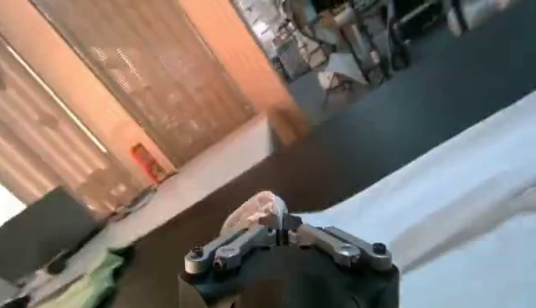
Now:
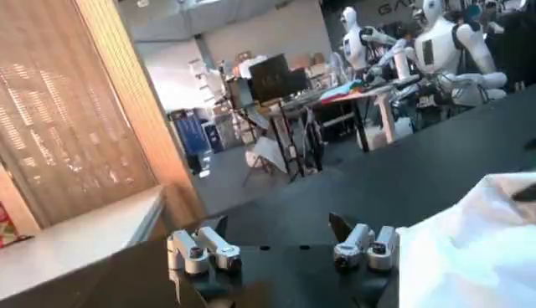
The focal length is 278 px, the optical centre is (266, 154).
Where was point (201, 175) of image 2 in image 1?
hidden
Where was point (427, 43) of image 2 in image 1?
out of view
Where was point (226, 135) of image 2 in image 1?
[292, 63]
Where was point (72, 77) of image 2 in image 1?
[160, 30]
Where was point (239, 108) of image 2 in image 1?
[304, 26]
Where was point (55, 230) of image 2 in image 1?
[192, 164]
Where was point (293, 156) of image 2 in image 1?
[376, 61]
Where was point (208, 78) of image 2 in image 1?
[259, 7]
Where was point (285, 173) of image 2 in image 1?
[365, 85]
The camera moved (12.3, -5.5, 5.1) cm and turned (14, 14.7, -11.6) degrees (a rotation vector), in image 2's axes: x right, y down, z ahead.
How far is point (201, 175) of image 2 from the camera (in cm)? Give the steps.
Match in image 1: hidden, so can't triangulate
Estimated depth ≈ 500.4 cm
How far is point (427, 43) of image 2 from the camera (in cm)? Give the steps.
Match in image 1: out of view, so can't triangulate
Estimated depth ≈ 195.6 cm
